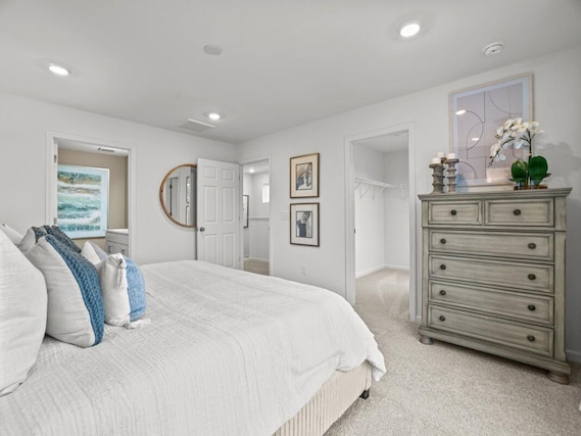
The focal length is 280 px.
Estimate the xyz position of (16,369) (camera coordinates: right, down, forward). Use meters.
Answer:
(-0.79, 0.43, 0.82)

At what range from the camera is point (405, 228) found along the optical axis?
573 centimetres

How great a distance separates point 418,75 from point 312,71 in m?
1.01

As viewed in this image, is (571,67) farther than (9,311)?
Yes

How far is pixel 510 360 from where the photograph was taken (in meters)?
2.15

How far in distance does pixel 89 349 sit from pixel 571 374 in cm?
299

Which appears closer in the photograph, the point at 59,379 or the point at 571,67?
the point at 59,379

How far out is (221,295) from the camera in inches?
67.6

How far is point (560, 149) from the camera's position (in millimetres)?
2182

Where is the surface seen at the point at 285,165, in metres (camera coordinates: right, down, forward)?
(-0.07, -0.82, 4.32)

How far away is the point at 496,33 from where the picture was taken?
1.98 metres

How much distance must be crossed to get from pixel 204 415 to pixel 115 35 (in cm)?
247

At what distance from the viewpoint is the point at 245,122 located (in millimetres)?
3924

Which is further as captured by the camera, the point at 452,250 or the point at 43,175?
the point at 43,175

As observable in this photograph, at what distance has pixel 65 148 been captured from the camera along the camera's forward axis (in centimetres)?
511

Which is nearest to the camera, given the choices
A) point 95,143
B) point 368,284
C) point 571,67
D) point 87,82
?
point 571,67

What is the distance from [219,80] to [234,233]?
2.78 metres

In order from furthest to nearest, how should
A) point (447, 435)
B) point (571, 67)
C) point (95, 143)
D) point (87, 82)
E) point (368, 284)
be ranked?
point (368, 284) > point (95, 143) > point (87, 82) > point (571, 67) > point (447, 435)

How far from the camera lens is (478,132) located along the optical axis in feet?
8.38

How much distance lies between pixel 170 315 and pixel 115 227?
526 centimetres

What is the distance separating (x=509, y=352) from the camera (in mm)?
2039

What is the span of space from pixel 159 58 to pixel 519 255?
3.26 metres

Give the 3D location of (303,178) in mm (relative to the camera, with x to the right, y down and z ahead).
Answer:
(204, -587, 4050)
